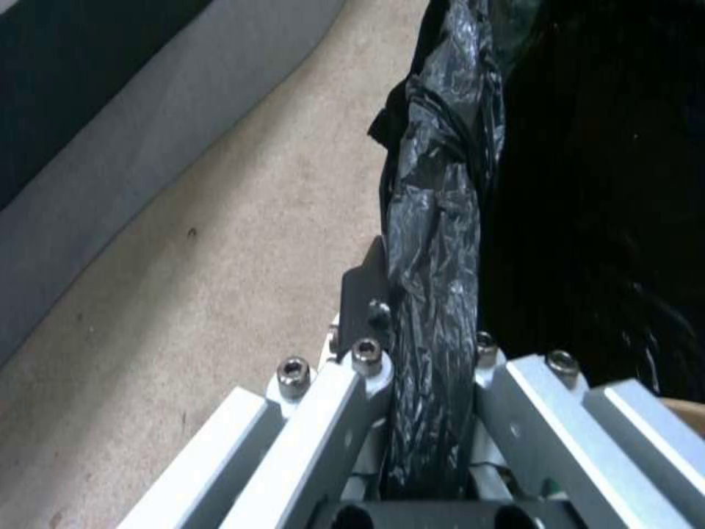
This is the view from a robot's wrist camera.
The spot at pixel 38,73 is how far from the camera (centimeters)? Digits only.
43.1
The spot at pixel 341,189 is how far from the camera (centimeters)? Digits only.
57.5
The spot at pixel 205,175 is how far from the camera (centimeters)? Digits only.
67.5
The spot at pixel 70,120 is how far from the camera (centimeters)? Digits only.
47.8
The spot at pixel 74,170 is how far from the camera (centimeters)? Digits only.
54.3
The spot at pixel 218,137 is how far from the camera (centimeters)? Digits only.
71.9
